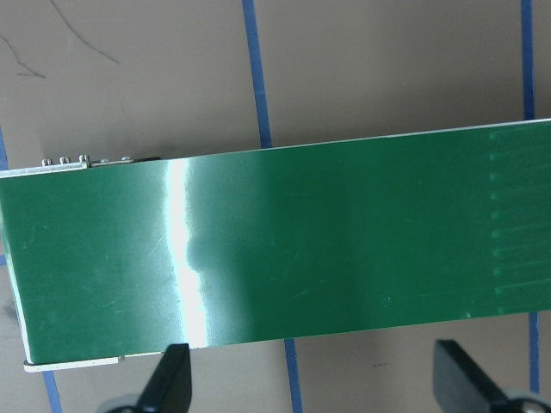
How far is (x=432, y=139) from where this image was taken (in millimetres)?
298

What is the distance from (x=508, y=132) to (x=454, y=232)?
3.36 inches

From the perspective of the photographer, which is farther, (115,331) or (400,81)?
(400,81)

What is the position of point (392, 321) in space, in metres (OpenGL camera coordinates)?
(0.088, -0.093, -0.314)

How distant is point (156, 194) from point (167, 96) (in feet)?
0.343

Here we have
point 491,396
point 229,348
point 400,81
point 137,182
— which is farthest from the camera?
point 229,348

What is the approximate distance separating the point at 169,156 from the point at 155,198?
0.074 metres

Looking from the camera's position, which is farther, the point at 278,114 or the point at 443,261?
the point at 278,114

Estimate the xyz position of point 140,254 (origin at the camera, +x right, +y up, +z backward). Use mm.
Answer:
(-108, -39, -308)

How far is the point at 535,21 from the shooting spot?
0.351 metres

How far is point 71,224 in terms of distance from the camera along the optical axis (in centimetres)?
30.4

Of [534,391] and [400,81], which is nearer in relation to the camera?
[400,81]

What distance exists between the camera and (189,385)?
0.142 metres

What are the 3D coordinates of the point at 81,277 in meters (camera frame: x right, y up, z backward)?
(-0.155, -0.057, -0.310)

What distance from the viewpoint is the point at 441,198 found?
1.001ft

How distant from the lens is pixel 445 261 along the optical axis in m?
0.311

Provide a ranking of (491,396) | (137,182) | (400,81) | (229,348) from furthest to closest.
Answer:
1. (229,348)
2. (400,81)
3. (137,182)
4. (491,396)

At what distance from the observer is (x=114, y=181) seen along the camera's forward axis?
0.982 ft

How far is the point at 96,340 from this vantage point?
0.316 m

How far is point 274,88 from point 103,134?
160 millimetres

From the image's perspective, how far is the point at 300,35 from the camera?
13.82 inches

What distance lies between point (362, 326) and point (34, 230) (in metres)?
0.265

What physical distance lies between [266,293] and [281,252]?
0.035 meters
